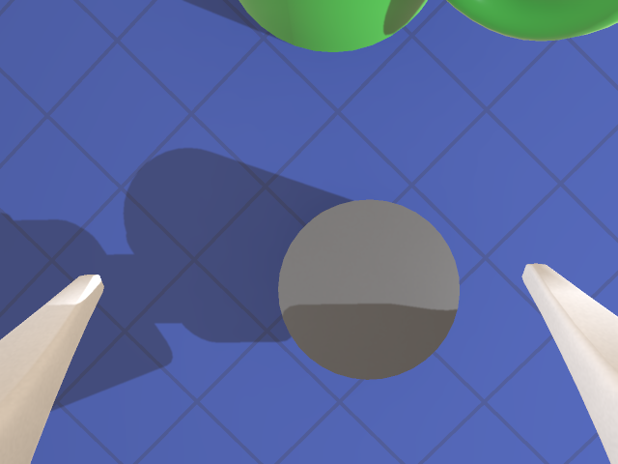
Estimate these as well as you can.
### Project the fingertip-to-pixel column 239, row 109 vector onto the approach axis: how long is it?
approx. 2.3 inches

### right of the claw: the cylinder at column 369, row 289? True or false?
true

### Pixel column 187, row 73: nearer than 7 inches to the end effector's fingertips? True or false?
true

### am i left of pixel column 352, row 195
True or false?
true

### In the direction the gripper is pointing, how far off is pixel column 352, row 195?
approx. 1.6 inches

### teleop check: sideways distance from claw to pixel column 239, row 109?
left by 0.8 inches

